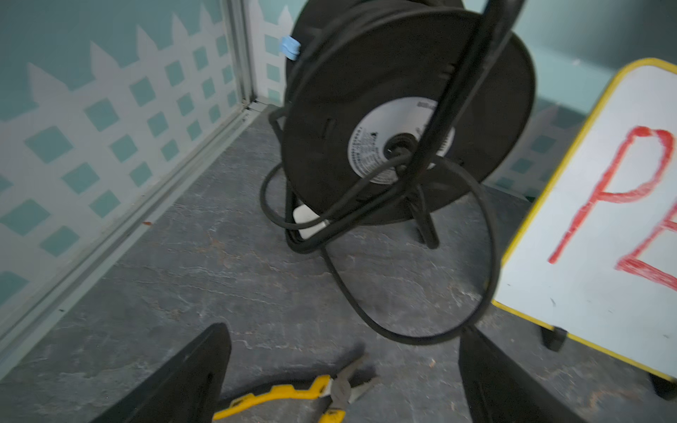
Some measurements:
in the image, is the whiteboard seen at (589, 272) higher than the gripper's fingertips Yes.
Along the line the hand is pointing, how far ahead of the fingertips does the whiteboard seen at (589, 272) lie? The whiteboard seen at (589, 272): 15.0 cm.
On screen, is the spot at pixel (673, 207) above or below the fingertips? In the image, the spot at pixel (673, 207) is above the fingertips.
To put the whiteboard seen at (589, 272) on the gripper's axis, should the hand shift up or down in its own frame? Move down.
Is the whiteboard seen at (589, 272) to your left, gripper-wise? No
